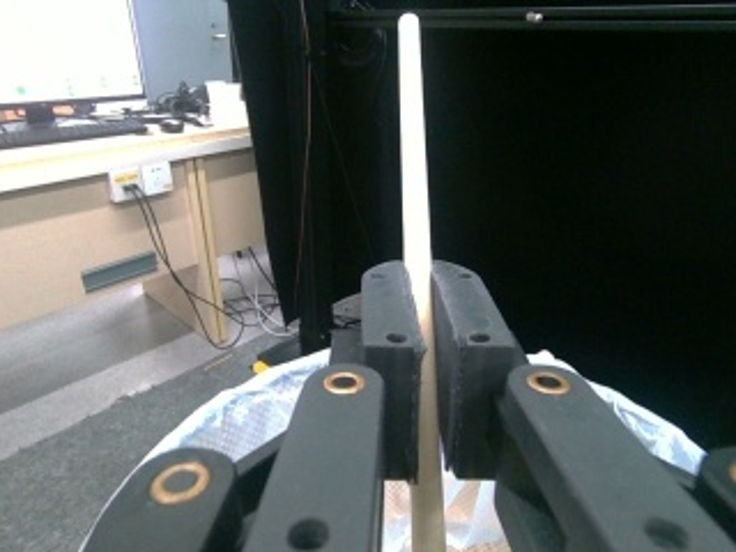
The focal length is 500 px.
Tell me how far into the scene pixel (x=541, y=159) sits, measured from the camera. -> 1066 mm.
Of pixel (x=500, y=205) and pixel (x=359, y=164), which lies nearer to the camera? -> Pixel (x=500, y=205).
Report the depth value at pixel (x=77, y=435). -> 1337 mm.
